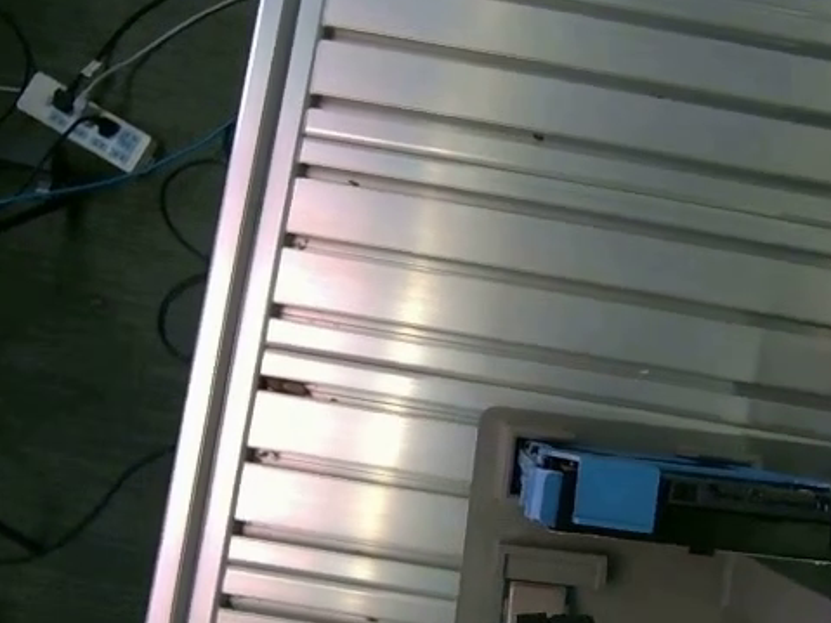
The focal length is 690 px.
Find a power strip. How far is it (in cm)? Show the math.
Location: (130, 146)
Opposite edges: (75, 144), (97, 106)
Apparent size = √((97 − 75)² + (144 − 106)²) = 44 px
Actual size ≈ 7.6 cm
Depth = focal length × actual size ÷ apparent size = 690 × 7.6 ÷ 44 = 119.2 cm
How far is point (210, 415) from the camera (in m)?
0.375
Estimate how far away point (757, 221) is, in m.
0.388
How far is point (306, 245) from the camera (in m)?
0.387
